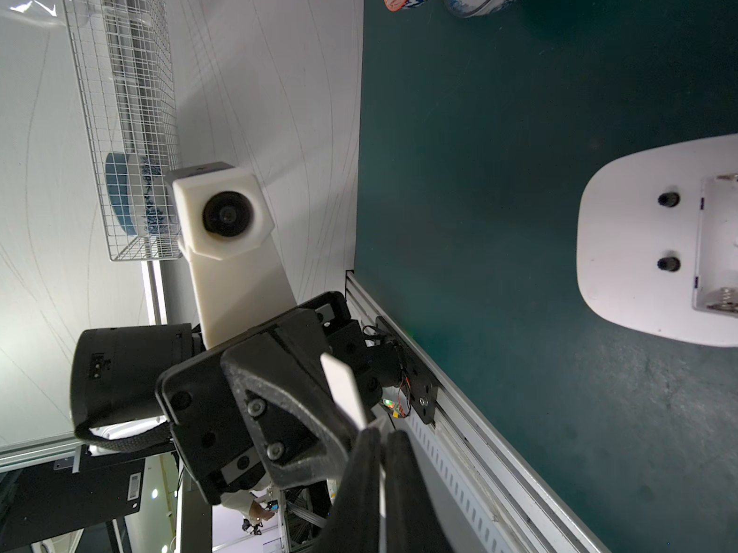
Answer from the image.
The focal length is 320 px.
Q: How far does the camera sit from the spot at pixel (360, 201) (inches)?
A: 24.6
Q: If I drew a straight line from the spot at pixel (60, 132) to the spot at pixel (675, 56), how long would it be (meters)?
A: 0.769
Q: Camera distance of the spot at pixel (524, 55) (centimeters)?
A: 26.7
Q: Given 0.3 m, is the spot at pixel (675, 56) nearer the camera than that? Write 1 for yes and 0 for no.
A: 1
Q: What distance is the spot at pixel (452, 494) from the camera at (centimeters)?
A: 37.7
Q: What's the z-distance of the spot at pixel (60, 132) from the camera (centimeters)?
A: 51.7
